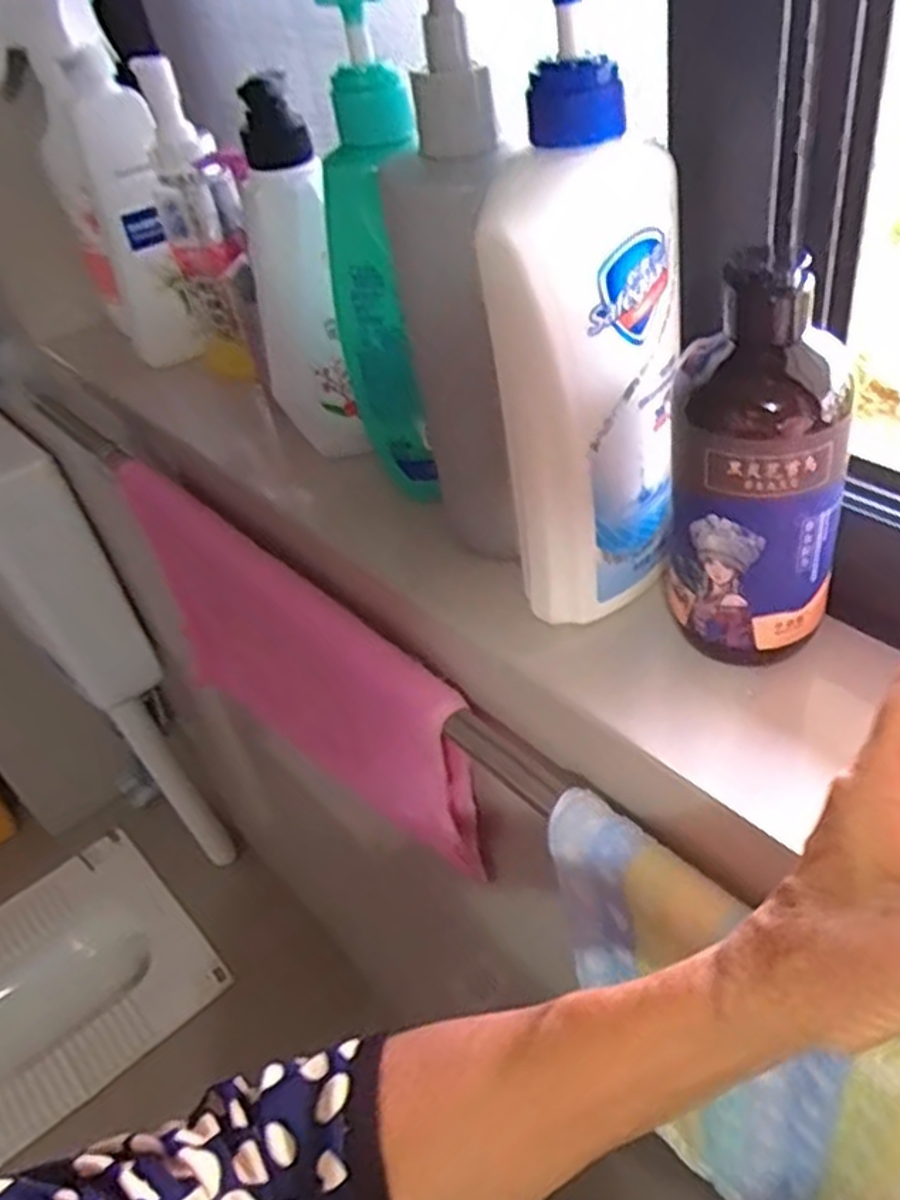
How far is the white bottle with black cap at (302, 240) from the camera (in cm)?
50.9
